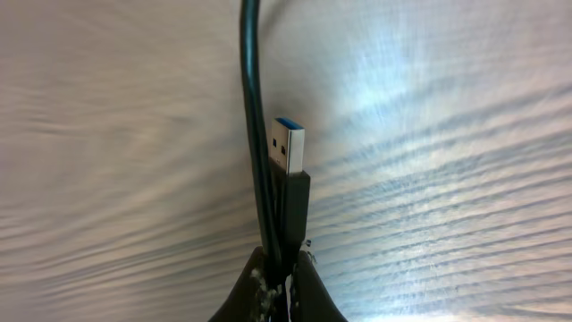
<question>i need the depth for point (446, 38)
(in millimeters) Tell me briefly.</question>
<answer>The picture puts point (446, 38) at a depth of 135 mm.</answer>
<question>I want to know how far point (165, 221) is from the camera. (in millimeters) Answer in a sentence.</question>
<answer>Relative to the camera, point (165, 221) sits at a depth of 158 mm.</answer>
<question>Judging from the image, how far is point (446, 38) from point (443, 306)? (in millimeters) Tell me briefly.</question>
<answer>Going straight from point (446, 38) to point (443, 306) covers 135 mm.</answer>
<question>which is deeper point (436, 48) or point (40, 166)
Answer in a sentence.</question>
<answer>Between point (40, 166) and point (436, 48), the one that lies farther from the camera is point (40, 166).</answer>
